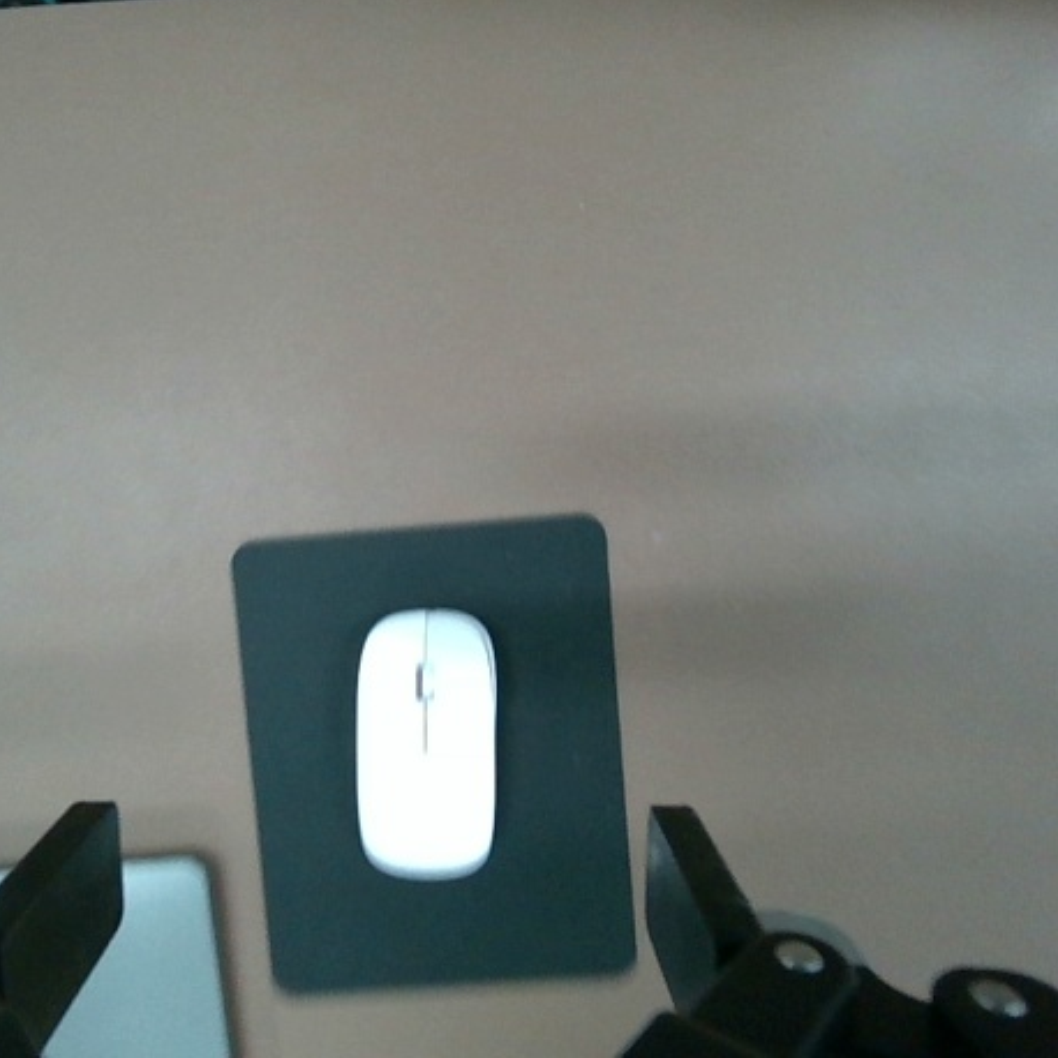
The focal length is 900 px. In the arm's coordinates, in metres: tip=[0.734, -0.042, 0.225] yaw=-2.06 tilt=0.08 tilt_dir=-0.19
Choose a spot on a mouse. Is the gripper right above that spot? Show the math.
Mouse: pixel (428, 677)
Where the gripper would land: (426, 662)
Offset right in the image ≈ 0.001 m
Offset up in the image ≈ -0.006 m
Image right, in the arm's axes = (cos(yaw), sin(yaw)) = (cos(-2.06), sin(-2.06)) = (-0.470, -0.883)
Image up, in the arm's axes = (-sin(yaw), cos(yaw)) = (0.883, -0.470)
Move = offset right × image right + offset up × image up = 0.001 × (-0.470, -0.883) + (-0.006) × (0.883, -0.470) = (-0.006, 0.002) m
Goal = tip + move = (0.734, -0.042) + (-0.006, 0.002) = (0.728, -0.040) m
Distance to move = √((-0.006)² + 0.002²) = 0.006 m
Lined up (within 0.02 m)? 0.006 < 0.02, so yes
